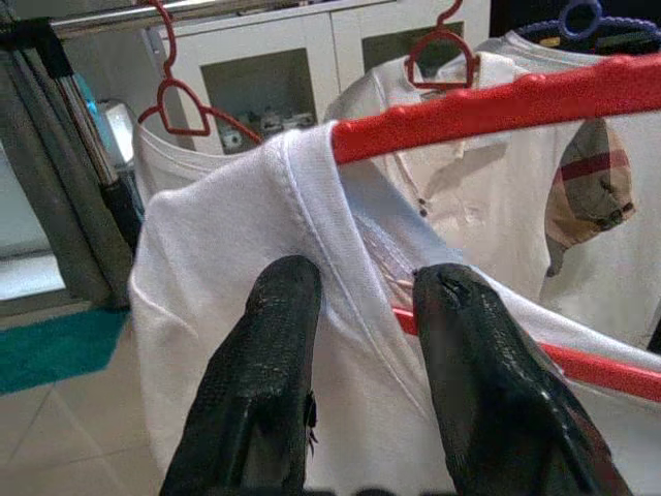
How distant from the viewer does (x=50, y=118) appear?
1145 mm

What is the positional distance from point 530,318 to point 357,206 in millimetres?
54

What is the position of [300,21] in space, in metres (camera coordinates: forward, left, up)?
(0.883, 0.068, 0.480)

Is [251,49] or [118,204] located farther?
[251,49]

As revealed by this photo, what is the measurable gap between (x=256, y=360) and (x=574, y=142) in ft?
1.540

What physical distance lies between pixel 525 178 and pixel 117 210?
481mm

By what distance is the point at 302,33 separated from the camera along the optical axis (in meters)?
0.894

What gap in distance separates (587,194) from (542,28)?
21.4 centimetres

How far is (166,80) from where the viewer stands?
456mm

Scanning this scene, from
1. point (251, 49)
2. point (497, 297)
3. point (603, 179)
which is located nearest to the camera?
point (497, 297)

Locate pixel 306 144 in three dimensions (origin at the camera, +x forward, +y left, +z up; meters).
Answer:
(0.096, 0.006, 0.024)

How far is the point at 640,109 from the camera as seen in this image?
0.275ft

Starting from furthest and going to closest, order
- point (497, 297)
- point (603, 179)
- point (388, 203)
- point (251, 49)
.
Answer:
point (251, 49)
point (603, 179)
point (388, 203)
point (497, 297)

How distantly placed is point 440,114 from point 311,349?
6.0cm

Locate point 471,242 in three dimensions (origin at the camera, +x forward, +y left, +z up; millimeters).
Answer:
(548, -182, 8)

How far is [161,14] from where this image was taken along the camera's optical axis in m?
0.408

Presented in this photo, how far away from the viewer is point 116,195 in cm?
49.8

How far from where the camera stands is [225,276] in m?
0.120

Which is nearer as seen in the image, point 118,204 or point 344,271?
point 344,271

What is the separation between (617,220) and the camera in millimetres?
450

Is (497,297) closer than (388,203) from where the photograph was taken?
Yes

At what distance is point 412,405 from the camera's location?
10.4cm

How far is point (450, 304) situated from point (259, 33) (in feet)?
3.086
